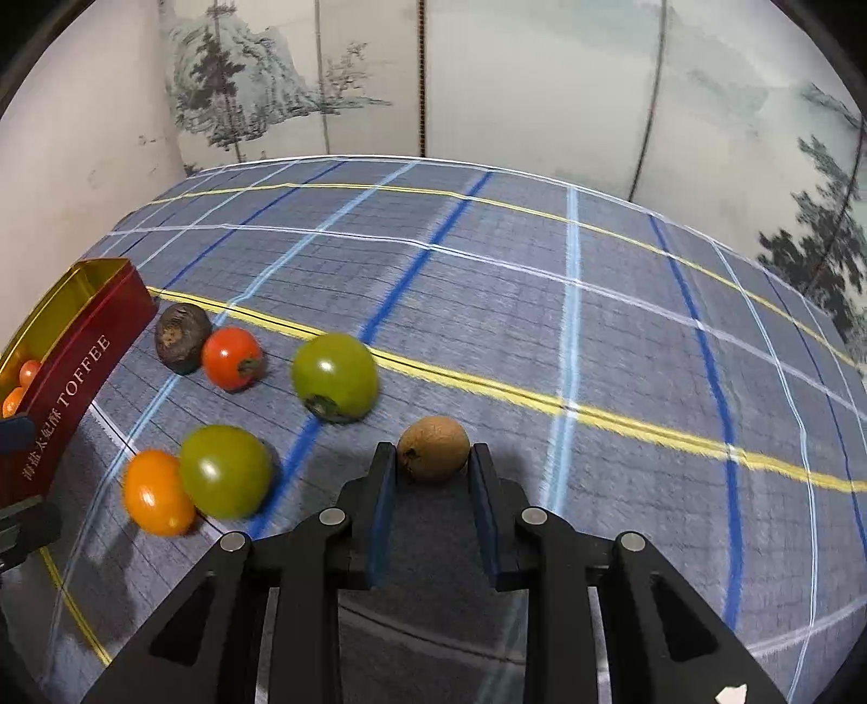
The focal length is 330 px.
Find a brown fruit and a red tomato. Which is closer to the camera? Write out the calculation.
Brown fruit: at (434, 445), depth ≈ 10.9 cm
Red tomato: at (230, 353), depth ≈ 13.5 cm
Compare the depths: 10.9 < 13.5
Closer: brown fruit
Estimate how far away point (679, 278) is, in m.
0.223
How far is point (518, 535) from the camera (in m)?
0.073
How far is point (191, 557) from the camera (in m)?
0.094
